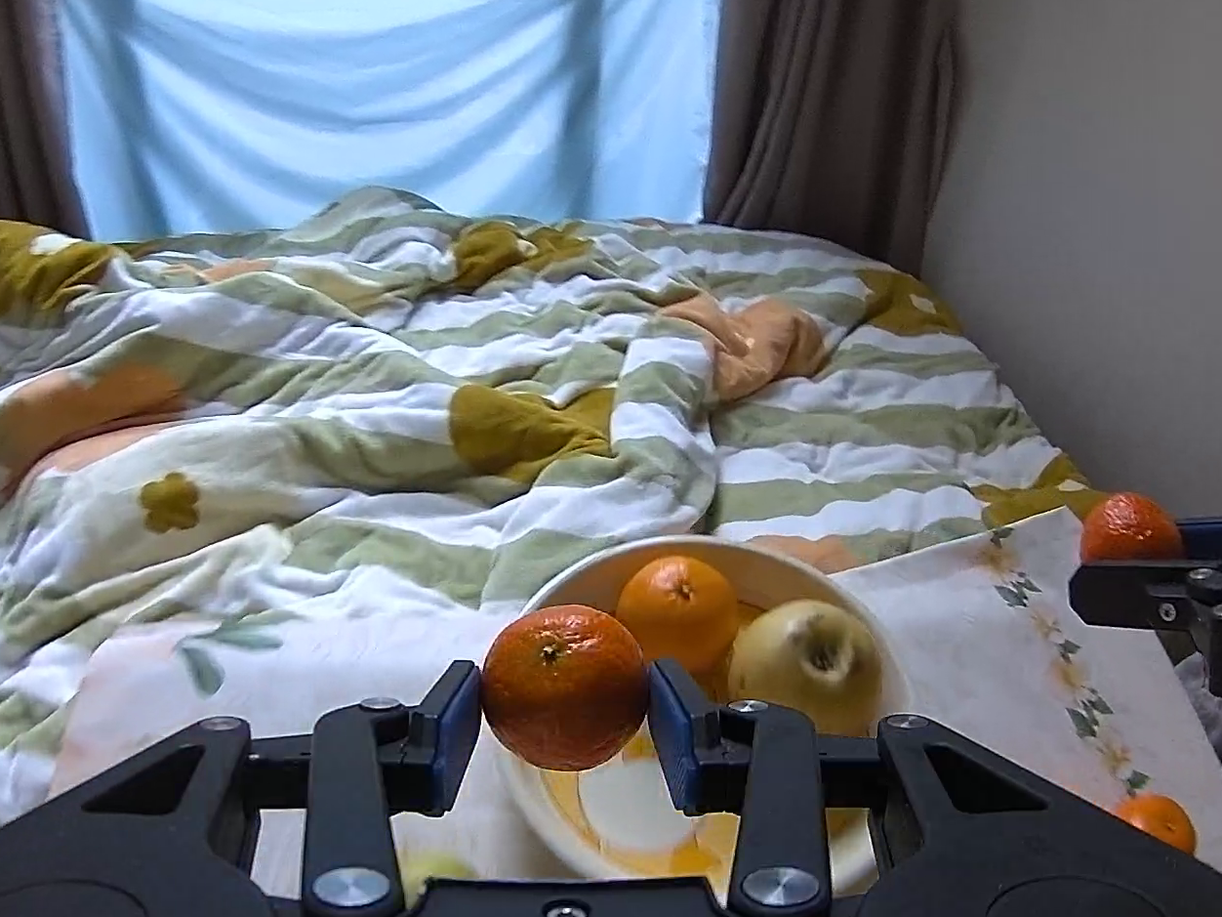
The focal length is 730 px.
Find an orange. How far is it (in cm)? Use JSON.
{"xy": [562, 687], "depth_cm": 13.6}
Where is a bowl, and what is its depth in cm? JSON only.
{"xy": [611, 819], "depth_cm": 29.2}
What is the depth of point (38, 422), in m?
0.680
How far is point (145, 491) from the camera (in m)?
0.634
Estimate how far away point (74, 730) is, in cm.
30.0
